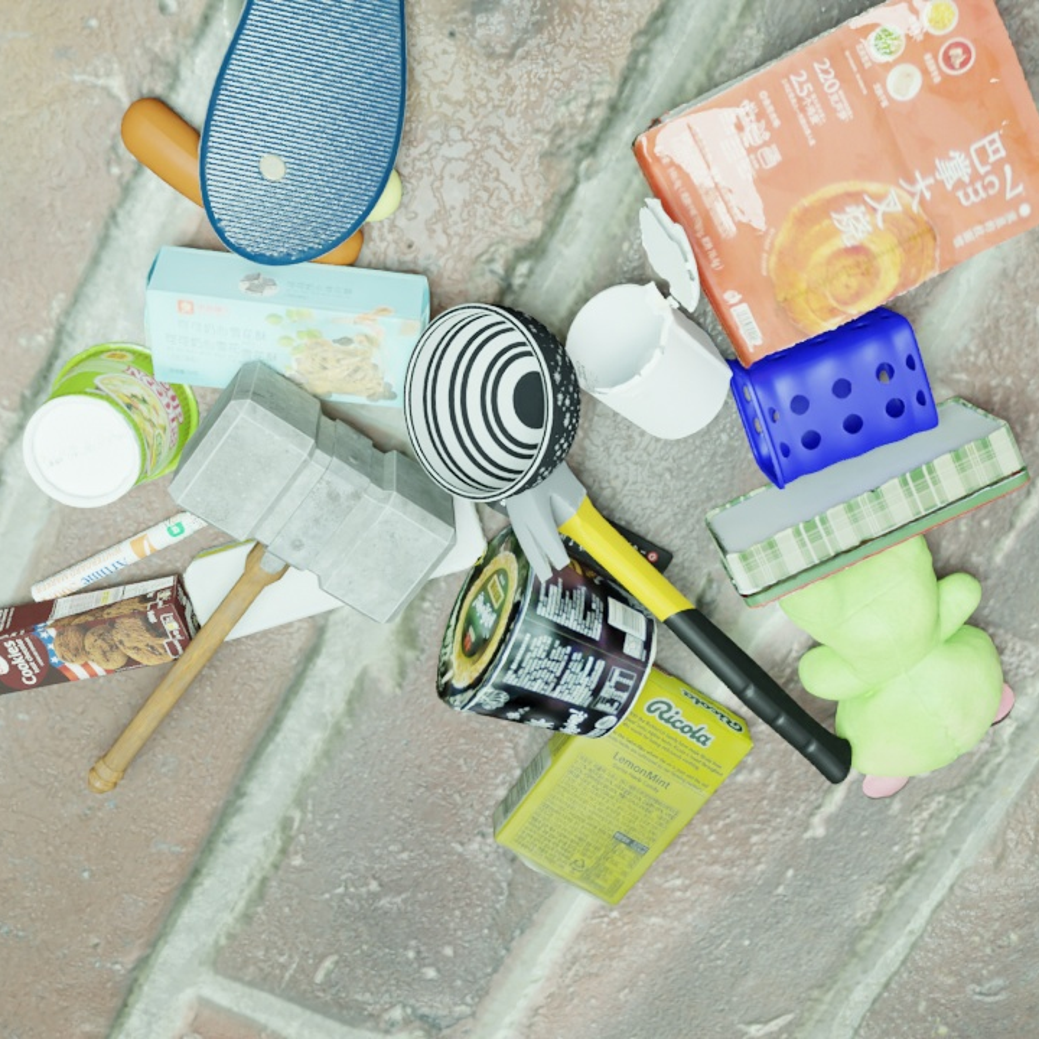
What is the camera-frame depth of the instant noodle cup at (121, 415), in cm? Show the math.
Opposite edges: (151, 354), (33, 482)
Actual size across the view ≈ 11.1 cm
Apparent size = √((151 - 33)² + (482 - 354)²) = 174 px
Focal length ≈ 1320 px
Depth = focal length × actual size / apparent size = 1320 × 11.1 / 174 = 84.2 cm
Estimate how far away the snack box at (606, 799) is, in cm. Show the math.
Opposite edges: (697, 689), (539, 870)
Actual size across the view ≈ 18.0 cm
Apparent size = √((697 - 539)² + (870 - 689)²) = 240 px
Depth = focal length × actual size / apparent size = 1320 × 18.0 / 240 = 99.0 cm
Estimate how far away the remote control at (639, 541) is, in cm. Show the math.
Opposite edges: (494, 502), (671, 566)
Actual size across the view ≈ 13.3 cm
Apparent size = √((671 - 494)² + (566 - 502)²) = 188 px
Depth = focal length × actual size / apparent size = 1320 × 13.3 / 188 = 93.4 cm
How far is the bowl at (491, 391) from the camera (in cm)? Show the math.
Opposite edges: (489, 304), (489, 502)
Actual size across the view ≈ 12.4 cm
Apparent size = 502 - 304 = 198 px
Depth = focal length × actual size / apparent size = 1320 × 12.4 / 198 = 82.7 cm
